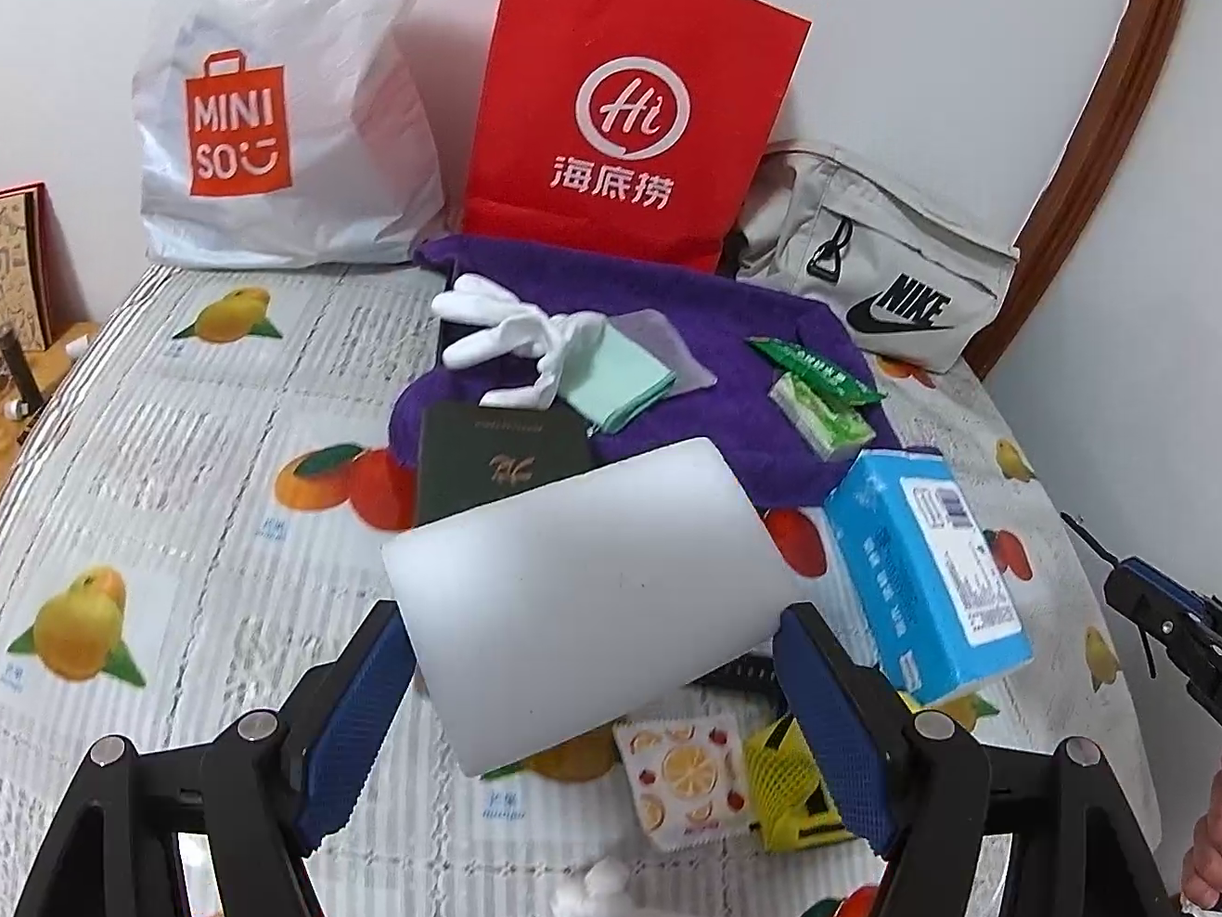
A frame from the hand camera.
Is it wrong to say the orange sign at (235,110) isn't to the left of the white foam block at (559,604)?
Answer:
yes
From which side should air be blown at the orange sign to move it away from the photo's middle, left or right?
Answer:
right
If the camera's view of one object were obstructed by the other after lining them up, which would be doing the obstructing, the white foam block at (559,604) or the white glove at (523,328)?
Answer:
the white foam block
Which would a tape measure from the camera show a bigger reading for, the white foam block at (559,604) or the orange sign?
Answer:
the orange sign
